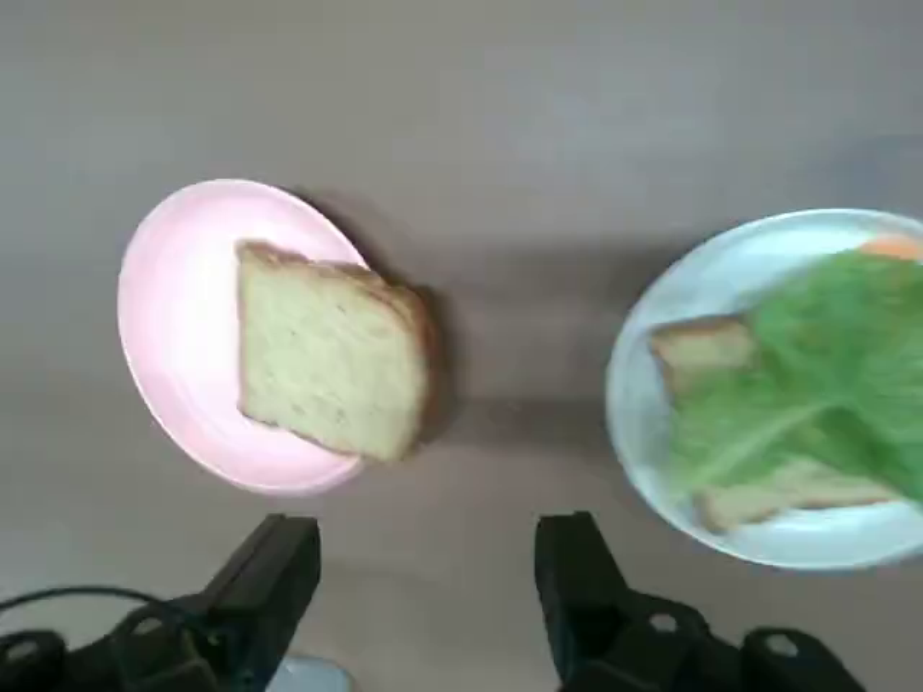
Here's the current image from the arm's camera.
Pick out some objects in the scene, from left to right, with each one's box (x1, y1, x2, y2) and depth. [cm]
- pale grey object: [0, 0, 923, 692]; 29.6 cm
- pink plate: [118, 180, 365, 494]; 37.5 cm
- bread slice: [237, 242, 431, 461]; 30.7 cm
- bread slice: [650, 316, 898, 532]; 27.7 cm
- green lettuce leaf: [671, 252, 923, 502]; 24.3 cm

